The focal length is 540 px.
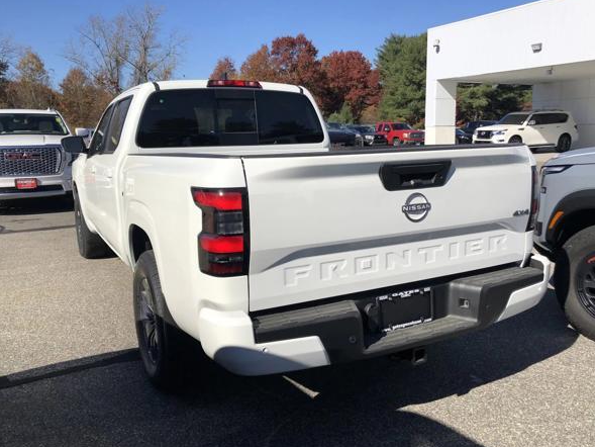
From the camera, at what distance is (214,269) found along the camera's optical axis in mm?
2400

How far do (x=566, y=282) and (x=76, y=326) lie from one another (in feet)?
13.1

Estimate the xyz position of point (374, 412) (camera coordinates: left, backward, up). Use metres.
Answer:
(-0.44, -3.13, -1.09)

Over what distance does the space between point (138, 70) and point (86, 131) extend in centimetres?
2455

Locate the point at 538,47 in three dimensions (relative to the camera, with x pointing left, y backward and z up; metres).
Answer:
(-8.29, -18.36, 6.05)

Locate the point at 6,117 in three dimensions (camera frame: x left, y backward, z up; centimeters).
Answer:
(603, -1129, 219)

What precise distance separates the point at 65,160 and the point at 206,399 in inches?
349

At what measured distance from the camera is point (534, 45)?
60.6 feet

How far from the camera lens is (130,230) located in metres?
3.69

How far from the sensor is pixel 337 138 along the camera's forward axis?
26.6 m

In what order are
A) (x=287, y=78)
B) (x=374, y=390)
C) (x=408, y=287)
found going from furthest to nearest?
(x=287, y=78) → (x=374, y=390) → (x=408, y=287)

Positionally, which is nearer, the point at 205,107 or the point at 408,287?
the point at 408,287

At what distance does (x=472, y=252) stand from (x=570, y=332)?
1.82 meters

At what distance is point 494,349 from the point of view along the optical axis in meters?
3.95

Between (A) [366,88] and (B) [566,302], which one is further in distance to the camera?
(A) [366,88]

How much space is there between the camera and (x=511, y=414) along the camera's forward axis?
10.1 feet

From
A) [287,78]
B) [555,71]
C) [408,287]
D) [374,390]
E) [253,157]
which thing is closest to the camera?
[253,157]

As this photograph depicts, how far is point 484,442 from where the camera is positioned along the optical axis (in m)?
2.81

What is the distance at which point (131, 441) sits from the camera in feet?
9.47

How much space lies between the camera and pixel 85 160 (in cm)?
588

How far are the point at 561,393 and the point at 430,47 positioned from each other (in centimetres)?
2127

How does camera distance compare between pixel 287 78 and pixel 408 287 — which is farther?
pixel 287 78

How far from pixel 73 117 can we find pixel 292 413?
3651cm
